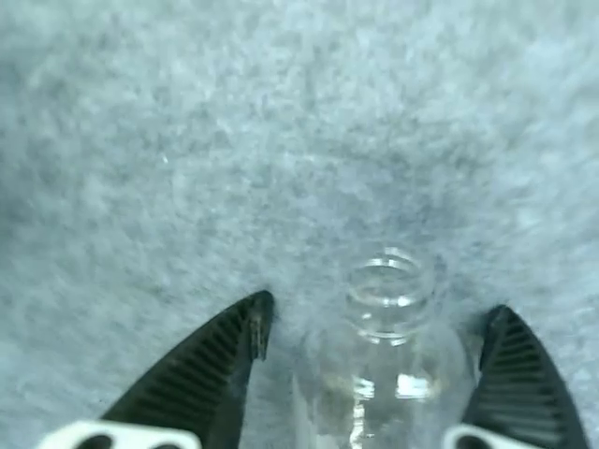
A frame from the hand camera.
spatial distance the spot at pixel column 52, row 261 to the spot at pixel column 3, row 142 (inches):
1.3
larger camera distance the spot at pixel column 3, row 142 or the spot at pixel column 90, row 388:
spot at pixel column 90, row 388
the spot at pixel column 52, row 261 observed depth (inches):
4.5
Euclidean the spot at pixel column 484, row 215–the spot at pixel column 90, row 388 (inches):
5.1
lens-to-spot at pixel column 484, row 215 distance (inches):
4.0
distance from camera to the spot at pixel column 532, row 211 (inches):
3.9
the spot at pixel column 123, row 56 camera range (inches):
3.5
